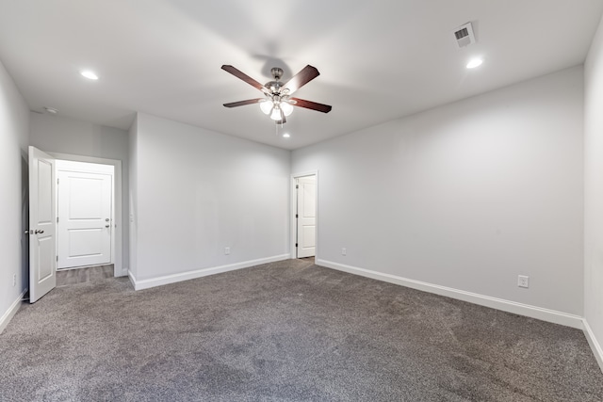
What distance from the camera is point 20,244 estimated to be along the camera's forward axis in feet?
9.91

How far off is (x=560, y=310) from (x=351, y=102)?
128 inches

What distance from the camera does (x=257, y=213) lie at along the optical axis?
16.5 ft

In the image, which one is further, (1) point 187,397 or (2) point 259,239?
(2) point 259,239

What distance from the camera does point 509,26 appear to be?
1891mm

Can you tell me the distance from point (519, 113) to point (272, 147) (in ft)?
13.4

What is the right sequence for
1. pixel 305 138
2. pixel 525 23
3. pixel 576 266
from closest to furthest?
pixel 525 23, pixel 576 266, pixel 305 138

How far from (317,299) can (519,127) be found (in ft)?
10.3

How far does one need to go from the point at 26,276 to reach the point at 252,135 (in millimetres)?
3872

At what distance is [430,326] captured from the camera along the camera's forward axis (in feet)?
8.03

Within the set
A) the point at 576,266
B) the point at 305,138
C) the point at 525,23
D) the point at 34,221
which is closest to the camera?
the point at 525,23

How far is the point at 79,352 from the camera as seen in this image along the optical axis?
6.54ft

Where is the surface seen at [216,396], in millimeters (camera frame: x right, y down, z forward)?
(-546, 1255, 1538)

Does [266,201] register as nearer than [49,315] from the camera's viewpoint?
No

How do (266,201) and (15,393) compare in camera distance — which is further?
(266,201)

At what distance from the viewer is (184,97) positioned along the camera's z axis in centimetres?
307

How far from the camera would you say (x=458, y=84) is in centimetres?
274

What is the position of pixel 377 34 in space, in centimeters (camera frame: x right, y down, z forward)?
(62, -136, 196)

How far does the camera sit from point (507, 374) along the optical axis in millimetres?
1744

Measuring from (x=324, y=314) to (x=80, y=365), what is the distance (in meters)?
2.13

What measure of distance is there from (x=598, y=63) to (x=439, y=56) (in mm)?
1180

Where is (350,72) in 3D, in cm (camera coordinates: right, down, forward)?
(50, -134, 249)

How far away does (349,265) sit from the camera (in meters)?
4.47
